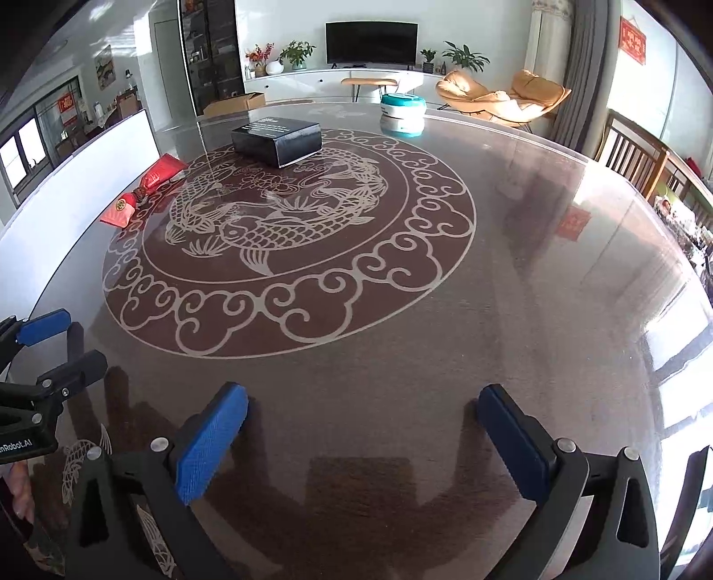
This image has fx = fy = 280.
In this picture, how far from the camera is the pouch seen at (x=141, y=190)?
0.220m

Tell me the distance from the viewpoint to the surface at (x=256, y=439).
0.104m

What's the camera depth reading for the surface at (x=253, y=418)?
0.109m

